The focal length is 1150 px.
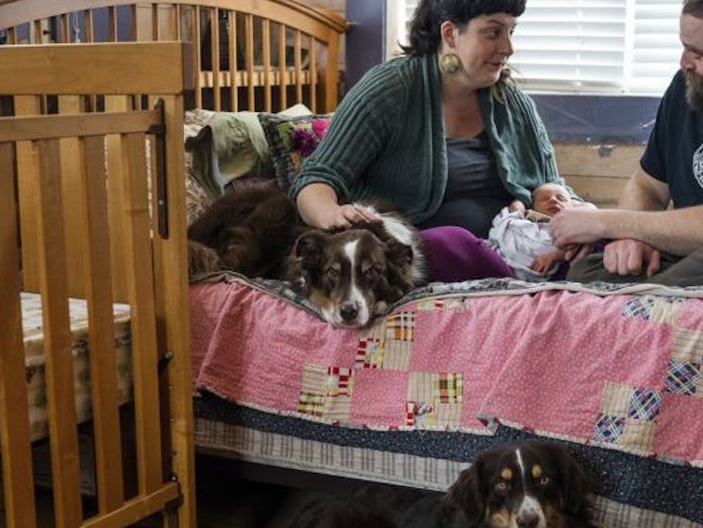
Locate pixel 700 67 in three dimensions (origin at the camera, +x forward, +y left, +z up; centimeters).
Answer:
(240, -73, 41)

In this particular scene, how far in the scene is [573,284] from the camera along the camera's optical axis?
2.15 metres

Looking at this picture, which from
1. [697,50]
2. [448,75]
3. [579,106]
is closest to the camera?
[697,50]

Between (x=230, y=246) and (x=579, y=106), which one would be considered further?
(x=579, y=106)

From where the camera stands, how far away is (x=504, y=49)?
2.80 m

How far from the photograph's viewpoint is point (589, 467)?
1.98 metres

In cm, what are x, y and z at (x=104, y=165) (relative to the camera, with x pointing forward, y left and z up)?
(190, 40, 16)

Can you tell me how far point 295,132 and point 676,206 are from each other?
3.36ft

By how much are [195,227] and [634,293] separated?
107cm

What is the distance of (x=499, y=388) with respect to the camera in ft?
6.73

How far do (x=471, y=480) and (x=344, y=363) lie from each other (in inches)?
17.8

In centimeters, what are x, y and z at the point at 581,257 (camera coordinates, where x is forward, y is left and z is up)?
(251, -50, 1)

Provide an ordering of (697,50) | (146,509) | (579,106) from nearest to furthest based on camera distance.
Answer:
1. (146,509)
2. (697,50)
3. (579,106)

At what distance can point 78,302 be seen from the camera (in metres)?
2.14

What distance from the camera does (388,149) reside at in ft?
8.99

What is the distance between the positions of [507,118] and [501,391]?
111cm

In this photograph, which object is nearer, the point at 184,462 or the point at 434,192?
the point at 184,462

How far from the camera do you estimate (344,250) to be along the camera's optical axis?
223 centimetres

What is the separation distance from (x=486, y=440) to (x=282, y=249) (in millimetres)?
740

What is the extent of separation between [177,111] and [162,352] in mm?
425

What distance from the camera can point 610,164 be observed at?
12.5 ft

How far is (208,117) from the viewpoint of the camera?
302cm

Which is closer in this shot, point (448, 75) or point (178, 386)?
point (178, 386)
